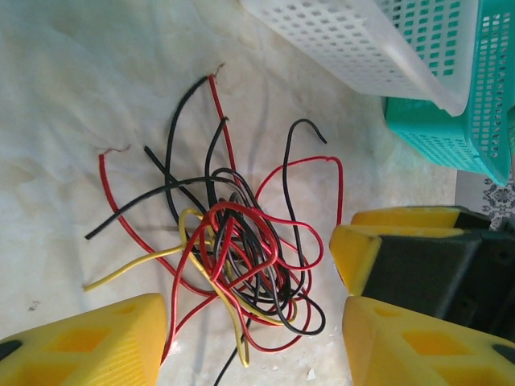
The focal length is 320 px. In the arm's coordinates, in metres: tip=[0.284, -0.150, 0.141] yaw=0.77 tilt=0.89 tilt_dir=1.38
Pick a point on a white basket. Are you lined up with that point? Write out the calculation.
White basket: pixel (401, 48)
Where the gripper would land if lowered vertically: (100, 254)
Offset right in the picture ≈ 0.143 m
Offset up in the picture ≈ 0.130 m
Picture right, in the arm's axes = (cos(yaw), sin(yaw)) = (cos(0.77), sin(0.77)) = (0.718, 0.696)
Picture up, in the arm's axes = (-sin(yaw), cos(yaw)) = (-0.696, 0.718)
Move = offset right × picture right + offset up × picture up = 0.143 × (0.718, 0.696) + 0.130 × (-0.696, 0.718) = (0.012, 0.193) m
New position = tip + move = (0.284, -0.150) + (0.012, 0.193) = (0.296, 0.043) m
Length of the move = √(0.012² + 0.193²) = 0.193 m
Lined up (within 0.02 m)? 0.193 ≥ 0.02, so no
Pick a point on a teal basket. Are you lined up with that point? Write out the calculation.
Teal basket: pixel (469, 142)
Where the gripper would land if lowered vertically: (100, 254)
Offset right in the picture ≈ 0.330 m
Offset up in the picture ≈ 0.093 m
Picture right, in the arm's axes = (cos(yaw), sin(yaw)) = (cos(0.77), sin(0.77)) = (0.718, 0.696)
Picture up, in the arm's axes = (-sin(yaw), cos(yaw)) = (-0.696, 0.718)
Move = offset right × picture right + offset up × picture up = 0.330 × (0.718, 0.696) + 0.093 × (-0.696, 0.718) = (0.172, 0.296) m
New position = tip + move = (0.284, -0.150) + (0.172, 0.296) = (0.456, 0.146) m
Length of the move = √(0.172² + 0.296²) = 0.342 m
Lined up (within 0.02 m)? 0.342 ≥ 0.02, so no
